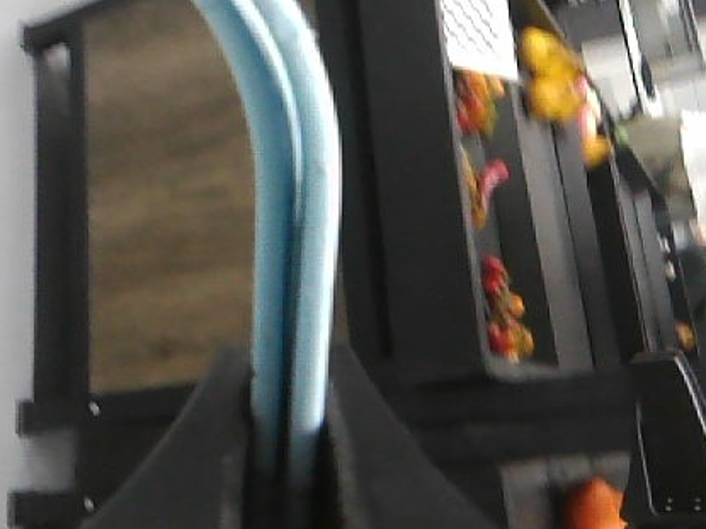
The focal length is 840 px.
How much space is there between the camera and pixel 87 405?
3.842 feet

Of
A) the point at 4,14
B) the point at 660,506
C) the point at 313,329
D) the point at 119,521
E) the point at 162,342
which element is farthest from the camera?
the point at 4,14

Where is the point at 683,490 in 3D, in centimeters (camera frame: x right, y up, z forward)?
(13.2, -9.0, 36.3)

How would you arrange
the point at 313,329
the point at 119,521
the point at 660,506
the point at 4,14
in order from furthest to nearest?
the point at 4,14, the point at 660,506, the point at 313,329, the point at 119,521

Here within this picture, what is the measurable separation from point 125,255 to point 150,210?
7.7 centimetres

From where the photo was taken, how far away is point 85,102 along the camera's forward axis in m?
1.258

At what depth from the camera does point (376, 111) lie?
0.992 meters

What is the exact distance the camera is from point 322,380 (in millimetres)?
93

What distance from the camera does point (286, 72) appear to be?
8.9cm

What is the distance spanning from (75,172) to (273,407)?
1238mm

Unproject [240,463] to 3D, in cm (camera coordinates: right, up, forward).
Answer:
(-1.1, -1.9, 8.1)

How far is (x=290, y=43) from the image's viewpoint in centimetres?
8.8

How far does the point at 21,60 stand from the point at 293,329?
1.433 meters

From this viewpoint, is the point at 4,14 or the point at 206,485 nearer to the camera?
the point at 206,485

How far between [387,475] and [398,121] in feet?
3.002

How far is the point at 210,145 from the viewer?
44.40 inches

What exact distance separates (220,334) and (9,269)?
0.388 metres

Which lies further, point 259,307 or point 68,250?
point 68,250

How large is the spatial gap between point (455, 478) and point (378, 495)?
83.5cm

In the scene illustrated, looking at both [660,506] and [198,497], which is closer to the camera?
[198,497]

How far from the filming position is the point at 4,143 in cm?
129.2

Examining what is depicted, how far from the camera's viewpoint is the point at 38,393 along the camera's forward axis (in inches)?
48.60

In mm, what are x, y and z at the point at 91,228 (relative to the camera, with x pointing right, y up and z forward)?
(-386, 51, 1215)
